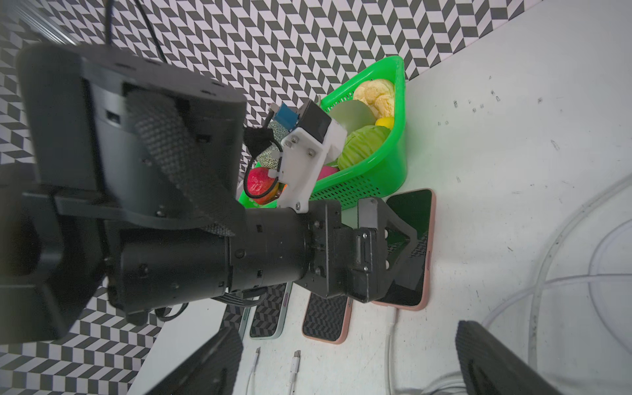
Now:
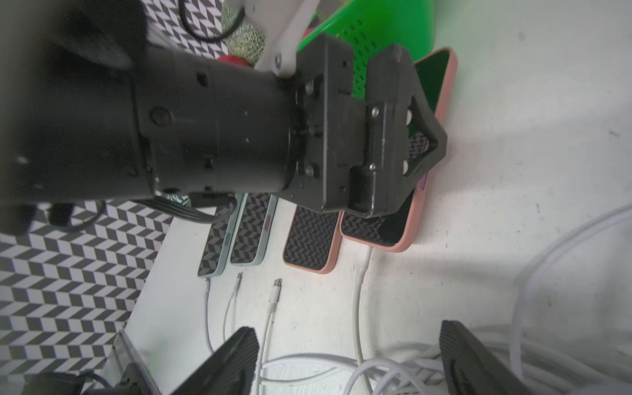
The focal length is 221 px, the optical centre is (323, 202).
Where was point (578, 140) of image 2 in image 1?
[492, 249]
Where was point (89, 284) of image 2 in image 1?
[87, 365]
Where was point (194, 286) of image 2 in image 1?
hidden
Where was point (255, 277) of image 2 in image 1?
[275, 350]
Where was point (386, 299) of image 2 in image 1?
[388, 362]
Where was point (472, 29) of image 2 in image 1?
[427, 166]
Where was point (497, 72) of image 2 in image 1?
[445, 198]
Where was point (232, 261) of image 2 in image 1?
[251, 336]
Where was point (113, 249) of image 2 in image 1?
[118, 326]
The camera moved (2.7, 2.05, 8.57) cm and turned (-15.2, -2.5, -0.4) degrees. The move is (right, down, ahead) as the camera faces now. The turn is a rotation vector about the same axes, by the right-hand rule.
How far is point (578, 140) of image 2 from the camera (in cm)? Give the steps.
Same point in image 1: (492, 249)
Lens distortion: small
With the camera's turn undone = (492, 249) rotated by (15.2, 2.5, 0.4) degrees = (504, 191)
Shift in x = 504 - 578 = -74 px
Pixels from centre = 504 - 323 = 181 px
Depth = (focal length * move right - pixels from centre * move ahead) / shift = (221 * 2.7 - 181 * 8.57) / (-74) = (596.7 - 1551.17) / (-74) = -954.47 / (-74) = 12.9 cm
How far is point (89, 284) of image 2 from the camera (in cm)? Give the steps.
Same point in image 1: (87, 365)
Lens distortion: small, but non-square pixels can throw off triangulation
Depth ≈ 50.6 cm
